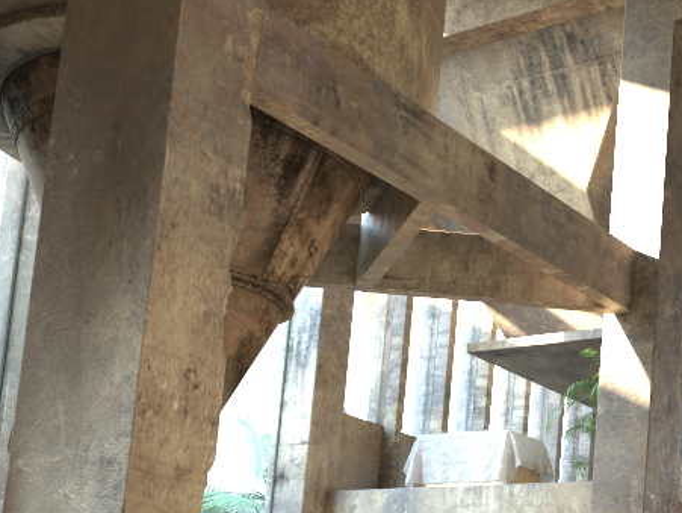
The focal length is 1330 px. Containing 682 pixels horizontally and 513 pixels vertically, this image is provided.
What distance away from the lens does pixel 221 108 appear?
8.19 metres

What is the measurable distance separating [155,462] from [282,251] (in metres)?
4.13

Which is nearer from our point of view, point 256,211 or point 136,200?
point 136,200

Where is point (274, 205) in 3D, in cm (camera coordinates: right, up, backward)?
(-53, 40, -1111)

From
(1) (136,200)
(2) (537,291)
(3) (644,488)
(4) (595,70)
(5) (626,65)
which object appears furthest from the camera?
(4) (595,70)

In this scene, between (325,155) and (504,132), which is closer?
(325,155)

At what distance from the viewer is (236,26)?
331 inches

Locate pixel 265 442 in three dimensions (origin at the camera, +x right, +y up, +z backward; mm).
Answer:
(-3305, -7939, -57454)

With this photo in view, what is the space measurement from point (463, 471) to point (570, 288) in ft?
10.2

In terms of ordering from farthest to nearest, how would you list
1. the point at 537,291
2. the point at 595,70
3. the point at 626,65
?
the point at 595,70
the point at 626,65
the point at 537,291

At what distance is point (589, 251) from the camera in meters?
13.0

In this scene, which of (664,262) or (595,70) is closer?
(664,262)

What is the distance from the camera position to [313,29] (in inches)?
418

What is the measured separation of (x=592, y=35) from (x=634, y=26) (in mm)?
1047

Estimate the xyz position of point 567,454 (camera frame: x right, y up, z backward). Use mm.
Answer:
(10579, -9091, -61308)

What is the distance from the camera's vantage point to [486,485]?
15.3 metres

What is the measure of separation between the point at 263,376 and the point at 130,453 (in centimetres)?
5625

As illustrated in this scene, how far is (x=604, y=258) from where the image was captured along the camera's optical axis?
13194mm

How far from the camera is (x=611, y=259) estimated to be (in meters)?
13.3

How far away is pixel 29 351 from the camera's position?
8.13 metres

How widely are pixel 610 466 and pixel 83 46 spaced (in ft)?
22.9

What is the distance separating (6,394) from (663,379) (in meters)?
6.53

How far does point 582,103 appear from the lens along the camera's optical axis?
15969mm
